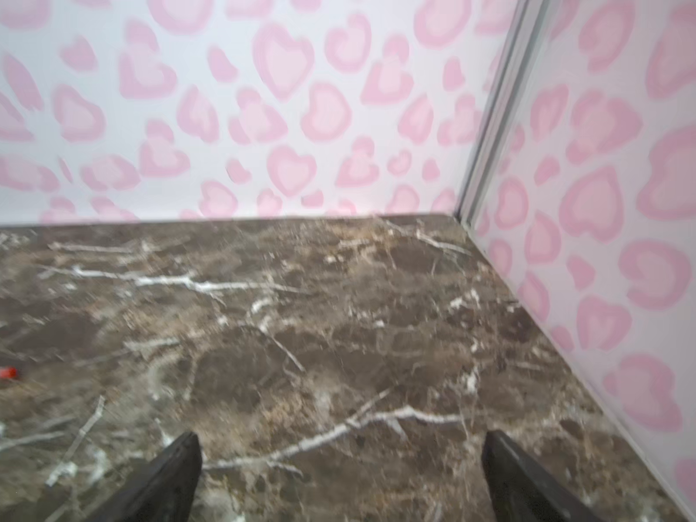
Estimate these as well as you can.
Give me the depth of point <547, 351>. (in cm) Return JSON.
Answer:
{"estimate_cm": 29.4}
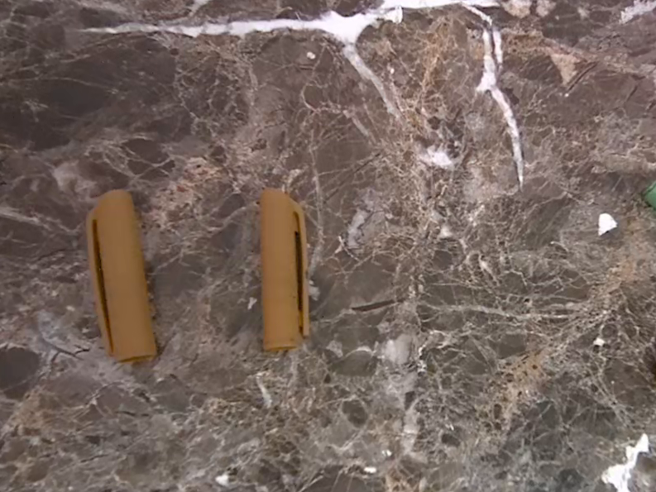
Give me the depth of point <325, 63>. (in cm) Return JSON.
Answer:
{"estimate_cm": 25.3}
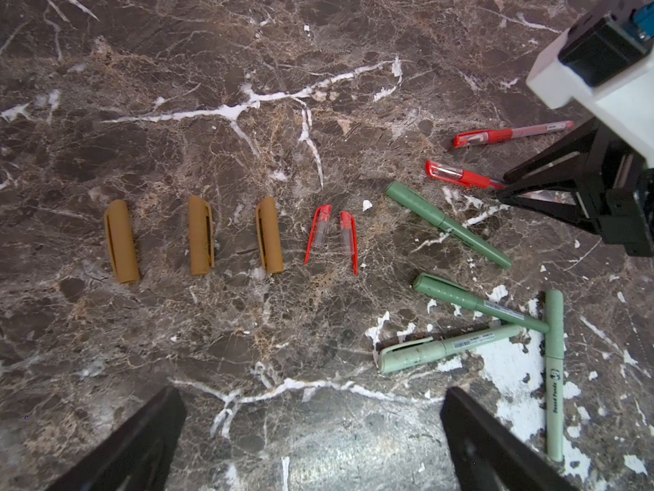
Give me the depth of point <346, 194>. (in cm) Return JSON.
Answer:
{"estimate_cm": 25.2}
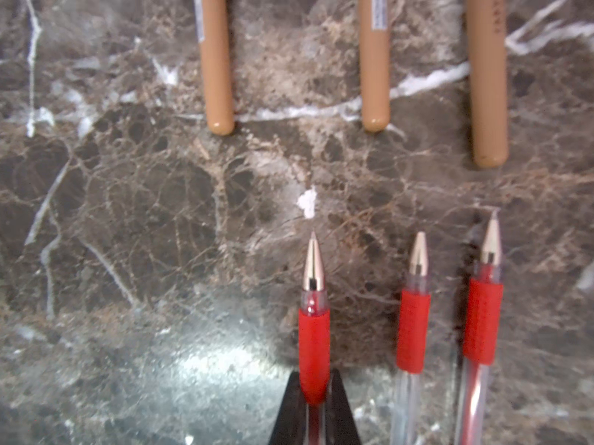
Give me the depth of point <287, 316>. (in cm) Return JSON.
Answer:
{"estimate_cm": 11.0}
